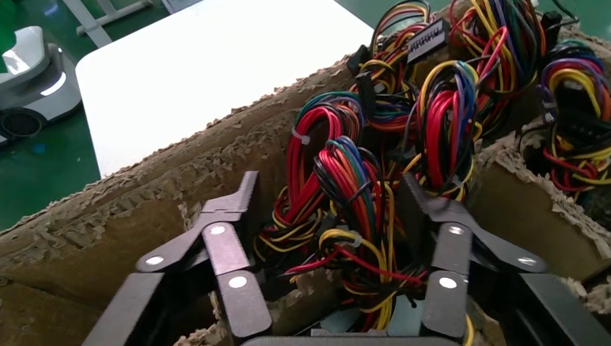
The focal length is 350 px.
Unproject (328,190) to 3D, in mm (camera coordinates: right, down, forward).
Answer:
(10, 7, 148)

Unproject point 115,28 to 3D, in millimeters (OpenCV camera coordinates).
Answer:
(-1183, -896, 2135)

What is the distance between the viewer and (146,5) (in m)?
2.19

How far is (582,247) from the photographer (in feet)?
0.55

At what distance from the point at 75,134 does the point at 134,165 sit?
1.78 metres

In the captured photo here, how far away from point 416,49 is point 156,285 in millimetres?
163

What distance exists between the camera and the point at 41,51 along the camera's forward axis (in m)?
1.53

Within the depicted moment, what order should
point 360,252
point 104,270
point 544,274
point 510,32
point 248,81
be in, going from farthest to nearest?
point 248,81
point 104,270
point 510,32
point 360,252
point 544,274

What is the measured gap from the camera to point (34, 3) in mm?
2664

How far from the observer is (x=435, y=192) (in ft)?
0.58

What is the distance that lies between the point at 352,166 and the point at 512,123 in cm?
16.9

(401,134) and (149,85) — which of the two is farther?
(149,85)

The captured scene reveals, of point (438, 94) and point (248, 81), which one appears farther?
point (248, 81)

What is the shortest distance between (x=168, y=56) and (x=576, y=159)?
0.78 m

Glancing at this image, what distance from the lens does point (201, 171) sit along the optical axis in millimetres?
223

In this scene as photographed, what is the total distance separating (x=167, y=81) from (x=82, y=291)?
22.36 inches

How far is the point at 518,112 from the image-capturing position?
0.789 feet

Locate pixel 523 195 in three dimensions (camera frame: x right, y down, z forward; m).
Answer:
(0.121, 0.013, 0.190)

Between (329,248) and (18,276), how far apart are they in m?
0.19

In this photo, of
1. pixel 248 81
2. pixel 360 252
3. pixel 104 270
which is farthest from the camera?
pixel 248 81

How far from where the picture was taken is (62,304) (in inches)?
8.92

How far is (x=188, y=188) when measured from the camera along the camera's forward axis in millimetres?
225

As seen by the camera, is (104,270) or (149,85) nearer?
(104,270)
